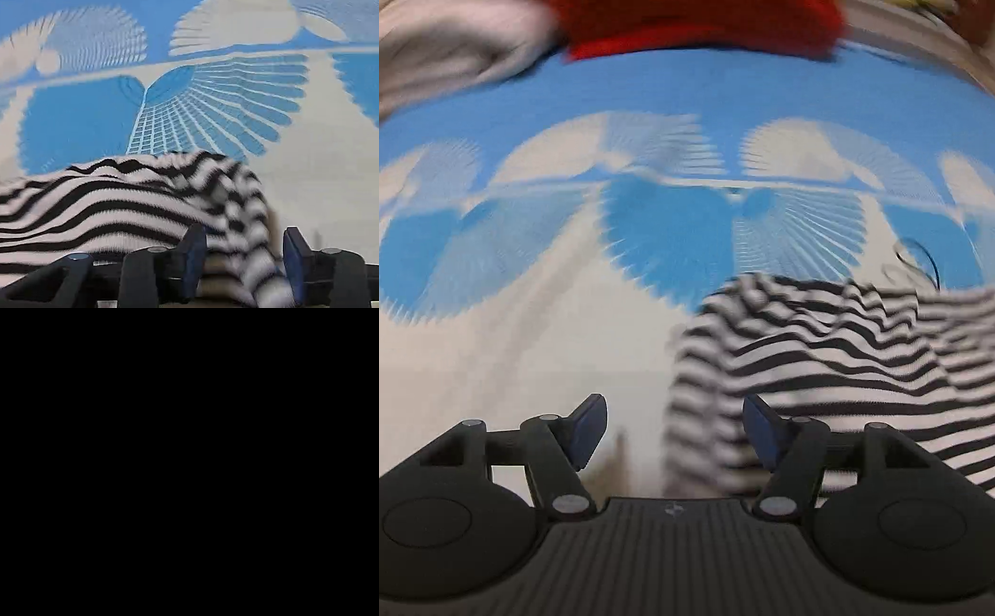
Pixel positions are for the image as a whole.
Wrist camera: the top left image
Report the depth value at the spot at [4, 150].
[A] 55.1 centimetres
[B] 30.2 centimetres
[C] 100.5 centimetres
B
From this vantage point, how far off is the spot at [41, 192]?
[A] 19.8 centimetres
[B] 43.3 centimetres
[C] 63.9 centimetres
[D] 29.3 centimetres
A
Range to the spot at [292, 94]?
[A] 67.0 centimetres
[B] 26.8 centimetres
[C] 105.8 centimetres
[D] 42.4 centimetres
B
